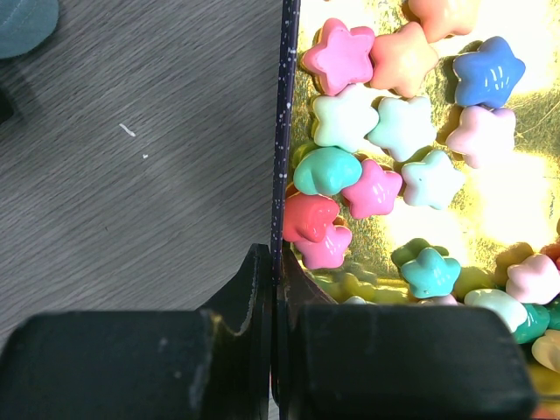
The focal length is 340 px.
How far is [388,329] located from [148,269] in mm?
197

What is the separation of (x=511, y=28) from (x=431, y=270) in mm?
101

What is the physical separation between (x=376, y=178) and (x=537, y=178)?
78 millimetres

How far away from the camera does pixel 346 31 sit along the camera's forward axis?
126mm

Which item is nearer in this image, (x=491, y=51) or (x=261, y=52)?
(x=491, y=51)

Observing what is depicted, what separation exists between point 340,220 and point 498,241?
74 mm

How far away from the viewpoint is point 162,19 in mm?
188

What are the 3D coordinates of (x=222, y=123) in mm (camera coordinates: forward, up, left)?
(194, 50, 33)

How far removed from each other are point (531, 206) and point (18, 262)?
281 millimetres

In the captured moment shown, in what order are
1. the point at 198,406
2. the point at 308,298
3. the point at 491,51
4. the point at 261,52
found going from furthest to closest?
1. the point at 261,52
2. the point at 491,51
3. the point at 308,298
4. the point at 198,406

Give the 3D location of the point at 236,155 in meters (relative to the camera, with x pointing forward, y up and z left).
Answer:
(0.196, 0.032, 0.025)

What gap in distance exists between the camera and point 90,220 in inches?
8.03

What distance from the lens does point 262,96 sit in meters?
0.191

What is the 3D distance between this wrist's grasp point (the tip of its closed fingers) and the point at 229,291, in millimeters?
57

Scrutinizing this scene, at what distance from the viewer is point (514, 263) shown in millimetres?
155

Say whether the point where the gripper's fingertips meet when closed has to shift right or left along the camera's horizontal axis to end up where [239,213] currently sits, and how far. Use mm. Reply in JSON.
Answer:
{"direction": "left", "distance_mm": 21}

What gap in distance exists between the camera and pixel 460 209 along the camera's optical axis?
150 millimetres

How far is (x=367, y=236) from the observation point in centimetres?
15.2

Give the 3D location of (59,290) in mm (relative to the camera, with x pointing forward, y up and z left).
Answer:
(210, -49, 137)

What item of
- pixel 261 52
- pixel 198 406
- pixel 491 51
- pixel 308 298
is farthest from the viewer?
pixel 261 52

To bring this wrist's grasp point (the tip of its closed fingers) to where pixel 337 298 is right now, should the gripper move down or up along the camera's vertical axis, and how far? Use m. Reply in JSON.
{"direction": "down", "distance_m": 0.022}

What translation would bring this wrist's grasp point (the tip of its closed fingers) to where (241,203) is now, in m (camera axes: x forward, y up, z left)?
(0.050, 0.023, 0.020)

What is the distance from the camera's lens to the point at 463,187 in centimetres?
14.8

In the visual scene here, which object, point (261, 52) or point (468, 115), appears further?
point (261, 52)

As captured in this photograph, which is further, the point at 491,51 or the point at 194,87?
the point at 194,87

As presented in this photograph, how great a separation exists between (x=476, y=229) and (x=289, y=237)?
85 mm

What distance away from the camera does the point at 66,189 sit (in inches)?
7.96
